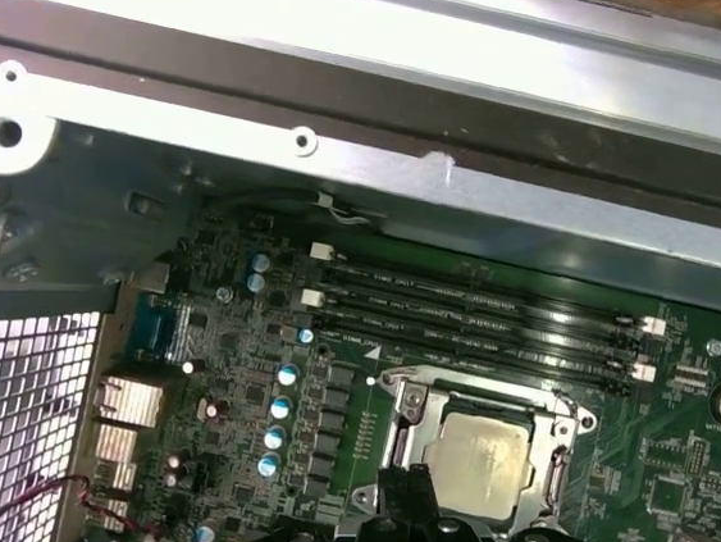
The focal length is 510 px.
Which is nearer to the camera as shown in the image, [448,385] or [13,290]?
[13,290]

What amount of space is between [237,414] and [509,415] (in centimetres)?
12.3

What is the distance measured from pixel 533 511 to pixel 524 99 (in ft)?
0.651

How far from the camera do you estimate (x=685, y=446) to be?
22.8cm

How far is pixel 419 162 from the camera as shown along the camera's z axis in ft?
0.277

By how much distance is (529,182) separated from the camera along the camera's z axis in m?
0.084

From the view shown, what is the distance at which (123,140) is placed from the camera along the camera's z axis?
0.129m

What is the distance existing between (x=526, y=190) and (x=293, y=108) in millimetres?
41

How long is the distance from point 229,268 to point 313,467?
0.097m

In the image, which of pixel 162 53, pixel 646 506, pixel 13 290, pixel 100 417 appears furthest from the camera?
pixel 646 506

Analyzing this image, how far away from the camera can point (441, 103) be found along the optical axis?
3.30 inches

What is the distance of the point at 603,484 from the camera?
0.748 feet

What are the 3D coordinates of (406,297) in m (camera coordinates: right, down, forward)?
(0.021, 0.012, 0.231)

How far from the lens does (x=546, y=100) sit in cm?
25.7

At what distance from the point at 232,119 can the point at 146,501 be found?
0.209 meters

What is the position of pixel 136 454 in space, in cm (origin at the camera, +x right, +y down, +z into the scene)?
(-9.2, 7.5, 20.8)

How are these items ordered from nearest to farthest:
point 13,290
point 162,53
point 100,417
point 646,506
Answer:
point 162,53 < point 13,290 < point 100,417 < point 646,506

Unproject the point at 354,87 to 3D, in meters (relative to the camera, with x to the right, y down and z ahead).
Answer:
(-0.001, -0.030, 0.084)

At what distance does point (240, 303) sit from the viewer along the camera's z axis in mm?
233

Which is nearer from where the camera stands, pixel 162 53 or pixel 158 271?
pixel 162 53

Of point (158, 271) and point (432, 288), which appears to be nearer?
point (158, 271)

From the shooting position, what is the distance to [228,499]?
230mm

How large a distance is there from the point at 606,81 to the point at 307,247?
17.5 cm
